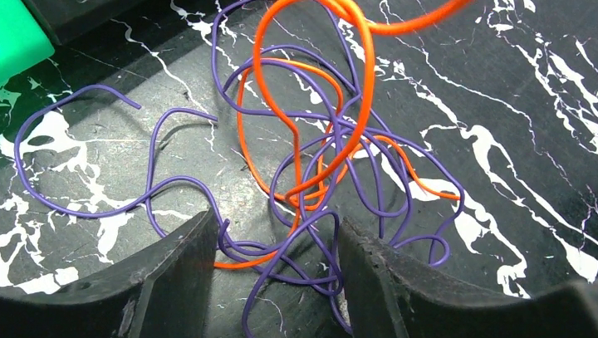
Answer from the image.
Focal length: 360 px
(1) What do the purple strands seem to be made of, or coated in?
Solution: Flexible plastic or rubber
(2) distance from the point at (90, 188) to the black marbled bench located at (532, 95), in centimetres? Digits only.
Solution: 24.0
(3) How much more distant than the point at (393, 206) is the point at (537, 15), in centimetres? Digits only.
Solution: 7.1
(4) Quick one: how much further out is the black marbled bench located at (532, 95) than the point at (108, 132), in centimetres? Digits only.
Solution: 6.2
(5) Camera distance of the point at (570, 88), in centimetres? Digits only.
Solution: 22.4
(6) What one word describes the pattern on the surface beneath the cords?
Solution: Marbled
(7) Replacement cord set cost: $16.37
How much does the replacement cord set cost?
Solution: The replacement cord set costs $16.37.
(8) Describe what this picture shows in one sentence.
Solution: Purple and orange cords lie in a loose tangle on a dark surface with white veins, with two black gripper fingers at the bottom and a green object in the top left corner.
